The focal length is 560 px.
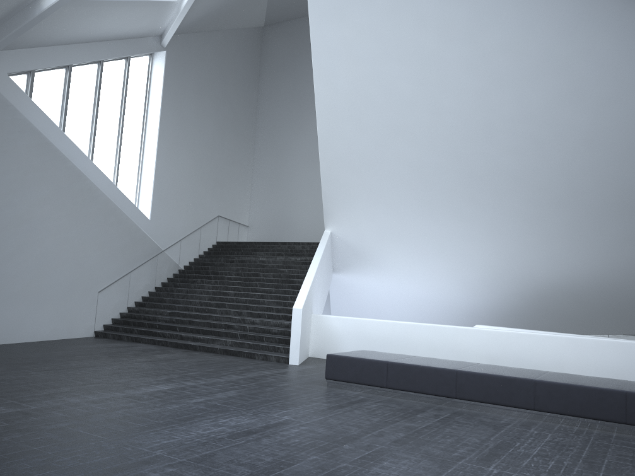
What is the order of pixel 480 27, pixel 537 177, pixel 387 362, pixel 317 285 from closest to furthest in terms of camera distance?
pixel 387 362 < pixel 480 27 < pixel 537 177 < pixel 317 285

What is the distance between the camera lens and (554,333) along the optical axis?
491 inches

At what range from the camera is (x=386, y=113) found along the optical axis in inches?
534

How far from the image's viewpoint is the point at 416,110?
12992 mm

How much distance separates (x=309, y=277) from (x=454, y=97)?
567 cm

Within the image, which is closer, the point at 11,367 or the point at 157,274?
the point at 11,367

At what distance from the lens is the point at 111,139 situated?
57.1ft

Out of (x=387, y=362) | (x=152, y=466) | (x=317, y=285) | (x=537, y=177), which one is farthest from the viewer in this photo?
(x=317, y=285)

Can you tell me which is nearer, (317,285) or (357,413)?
(357,413)

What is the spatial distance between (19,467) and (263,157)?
2305cm

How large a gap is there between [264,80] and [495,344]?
19.6m

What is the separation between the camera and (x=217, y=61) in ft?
75.7

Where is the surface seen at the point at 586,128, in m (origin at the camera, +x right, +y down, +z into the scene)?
(5.29, -2.16, 10.98)

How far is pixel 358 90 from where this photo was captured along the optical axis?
13.5m

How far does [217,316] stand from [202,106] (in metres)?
9.84

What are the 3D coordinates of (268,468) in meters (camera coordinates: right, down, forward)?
(-0.43, 2.07, 5.01)

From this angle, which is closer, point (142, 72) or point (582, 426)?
point (582, 426)

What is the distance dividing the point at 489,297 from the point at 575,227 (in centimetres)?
409

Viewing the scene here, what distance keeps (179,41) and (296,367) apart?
13379 mm

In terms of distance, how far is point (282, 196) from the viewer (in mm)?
26095

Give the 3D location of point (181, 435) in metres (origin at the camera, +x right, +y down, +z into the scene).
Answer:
(-1.45, 2.10, 5.95)

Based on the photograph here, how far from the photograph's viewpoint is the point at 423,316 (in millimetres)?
18978

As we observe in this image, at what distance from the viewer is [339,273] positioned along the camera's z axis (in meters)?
20.0
